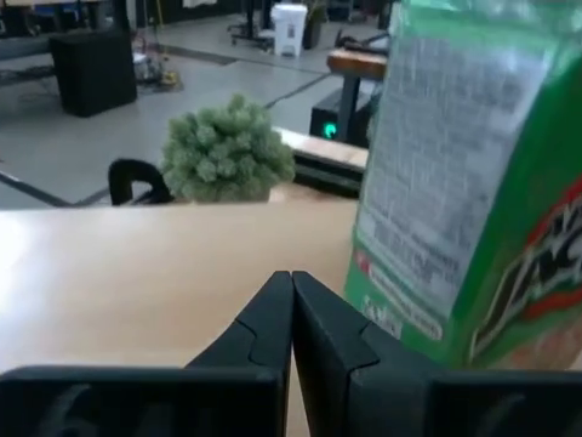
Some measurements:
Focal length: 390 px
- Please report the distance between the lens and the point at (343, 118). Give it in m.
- 1.73 m.
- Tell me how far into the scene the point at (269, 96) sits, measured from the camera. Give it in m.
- 3.88 m.
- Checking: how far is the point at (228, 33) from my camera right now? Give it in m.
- 5.63 m.
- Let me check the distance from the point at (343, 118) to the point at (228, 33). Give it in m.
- 4.64 m.
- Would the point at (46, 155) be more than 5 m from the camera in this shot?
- No.
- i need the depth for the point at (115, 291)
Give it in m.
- 0.17 m.
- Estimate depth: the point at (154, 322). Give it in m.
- 0.16 m.
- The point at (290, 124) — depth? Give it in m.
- 3.26 m.
